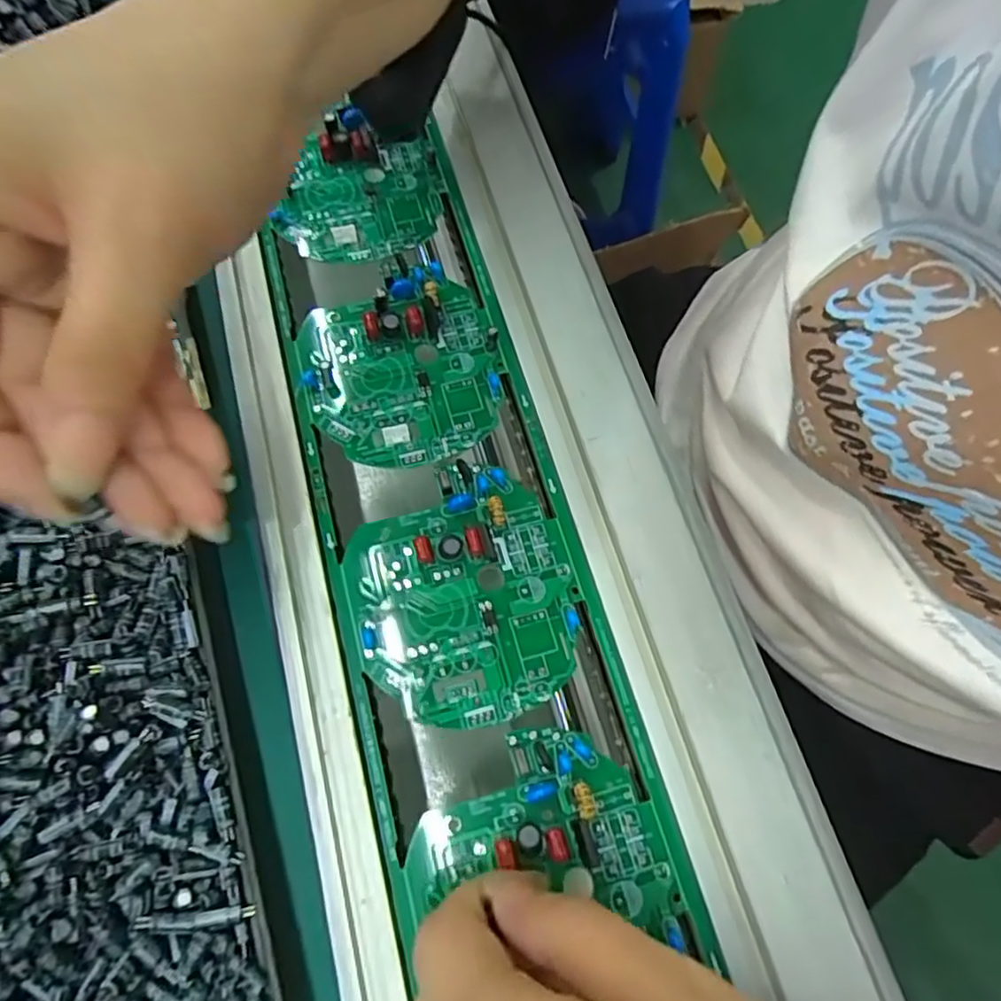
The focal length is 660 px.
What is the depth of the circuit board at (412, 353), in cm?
27.7
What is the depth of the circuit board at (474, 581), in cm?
24.5
